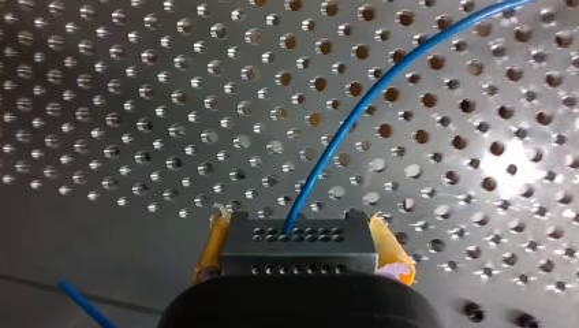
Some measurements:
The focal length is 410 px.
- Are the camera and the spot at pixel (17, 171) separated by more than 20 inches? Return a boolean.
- False
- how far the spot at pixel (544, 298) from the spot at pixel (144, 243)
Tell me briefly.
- roughly 9 inches
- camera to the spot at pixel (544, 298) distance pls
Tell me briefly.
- Maybe 9 inches.
